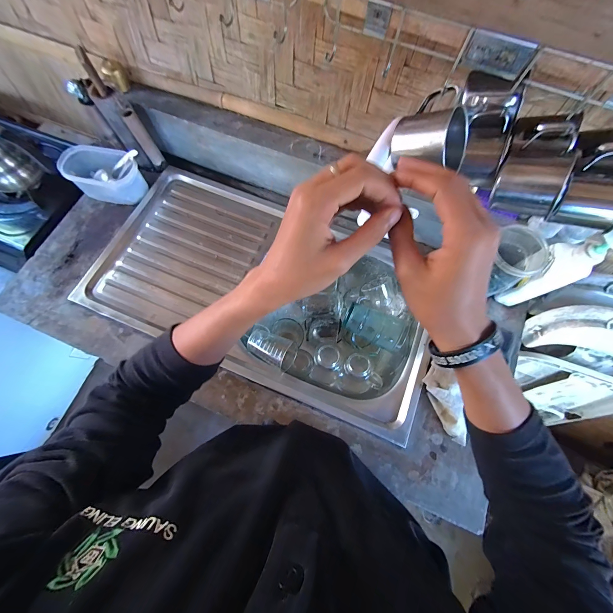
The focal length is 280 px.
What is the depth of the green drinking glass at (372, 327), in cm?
59.0
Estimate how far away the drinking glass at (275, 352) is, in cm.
60.3
